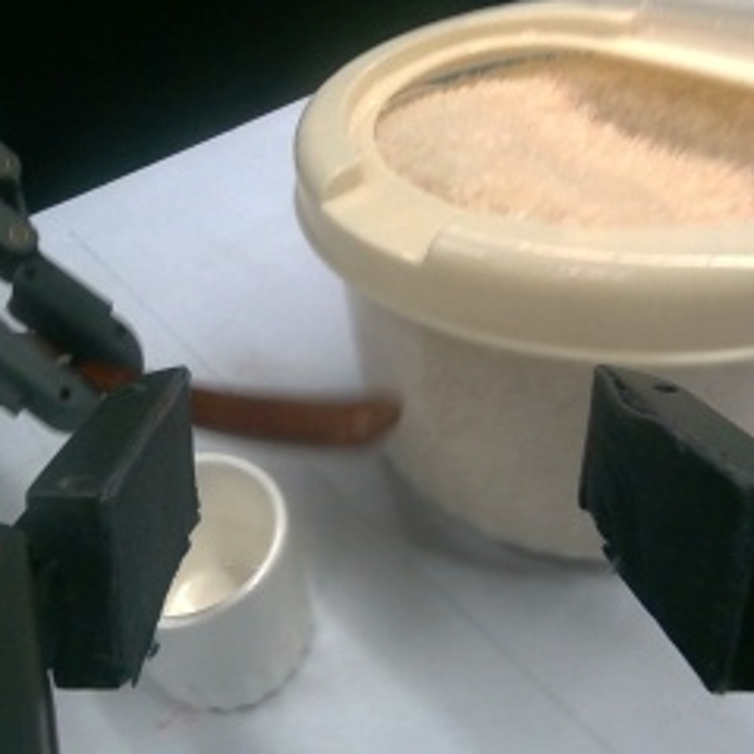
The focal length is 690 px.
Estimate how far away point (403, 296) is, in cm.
17.3
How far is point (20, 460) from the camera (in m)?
0.340
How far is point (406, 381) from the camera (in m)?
0.221
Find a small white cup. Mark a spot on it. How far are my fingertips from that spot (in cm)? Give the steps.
Where the fingertips would meet: pixel (382, 415), depth ≈ 11.2 cm
Small white cup: pixel (234, 626), depth ≈ 19.8 cm
Forward = object depth - fingertip depth = 19.8 - 11.2 = 8.6 cm
Right of the fingertips ≈ -3.6 cm
Down from the fingertips ≈ 6.6 cm
Distance = √(forward² + right² + down²) = √(8.6² + (-3.6)² + 6.6²) = 11.4 cm
